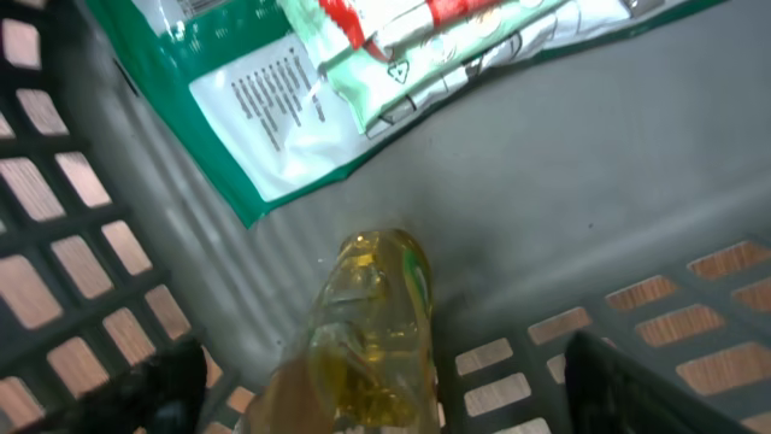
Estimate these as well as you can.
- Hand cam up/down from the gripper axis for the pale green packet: Up.
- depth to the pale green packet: 0.148m.
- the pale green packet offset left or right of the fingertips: 0.004m left.
